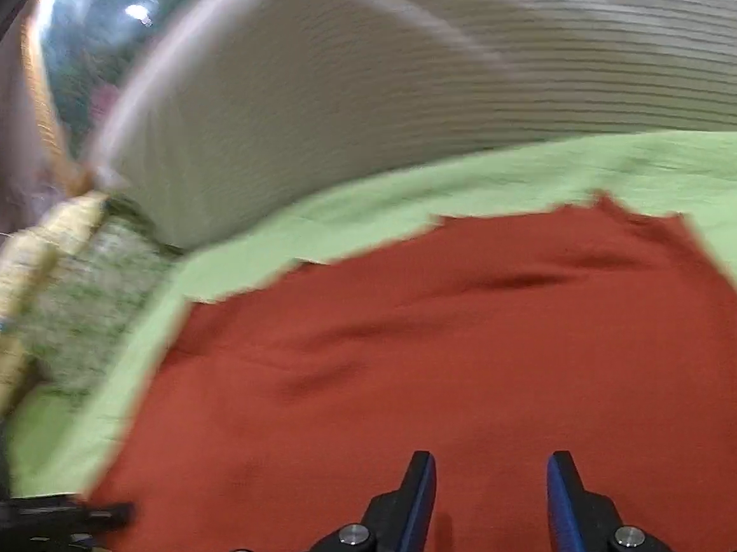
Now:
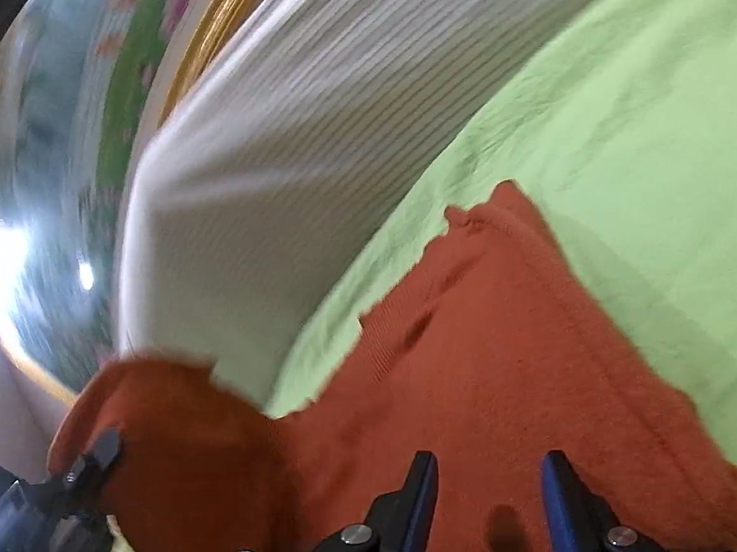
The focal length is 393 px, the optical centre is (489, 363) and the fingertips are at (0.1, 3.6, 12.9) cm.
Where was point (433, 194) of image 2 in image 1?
[582, 163]
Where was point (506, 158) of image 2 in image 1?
[674, 189]
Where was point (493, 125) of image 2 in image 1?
[679, 153]
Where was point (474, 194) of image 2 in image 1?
[629, 195]
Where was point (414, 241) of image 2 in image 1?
[536, 187]
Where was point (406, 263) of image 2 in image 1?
[520, 202]
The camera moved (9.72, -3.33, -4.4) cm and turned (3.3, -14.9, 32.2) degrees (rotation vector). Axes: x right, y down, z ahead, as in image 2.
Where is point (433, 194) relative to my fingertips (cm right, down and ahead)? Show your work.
Match in image 1: (582, 163)
Lens distortion: noticeable, but triangulation still works here
Corrected for the turn = (582, 163) rotated by (-3.3, 14.9, -32.2) degrees = (565, 132)
Shift in x = 565 − 433 = 132 px
Pixels from centre = 565 − 489 = 76 px
Depth = (focal length × move right − pixels from centre × move ahead) / shift = (393 × 9.72 − 76 × (-4.4)) / 132 = (3819.96 − (-334.4)) / 132 = 4154.36 / 132 = 31.5 cm
Right of the camera ≈ -4.8 cm
Down from the camera ≈ -14.6 cm
Offset = (right, down, depth) − fingertips = (-4.8, -14.6, 31.5) − (0.1, 3.6, 12.9) = (-4.9, -18.2, 18.6) cm
Between the fingers? no
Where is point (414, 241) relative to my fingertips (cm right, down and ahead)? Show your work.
Match in image 1: (536, 187)
Lens distortion: small
Corrected for the turn = (536, 187) rotated by (-3.3, 14.9, -32.2) degrees = (538, 181)
Shift in x = 538 − 414 = 124 px
Pixels from centre = 538 − 489 = 49 px
Depth = (focal length × move right − pixels from centre × move ahead) / shift = (393 × 9.72 − 49 × (-4.4)) / 124 = (3819.96 − (-215.6)) / 124 = 4035.56 / 124 = 32.5 cm
Right of the camera ≈ -6.5 cm
Down from the camera ≈ -10.7 cm
Offset = (right, down, depth) − fingertips = (-6.5, -10.7, 32.5) − (0.1, 3.6, 12.9) = (-6.6, -14.3, 19.6) cm
Between the fingers? no
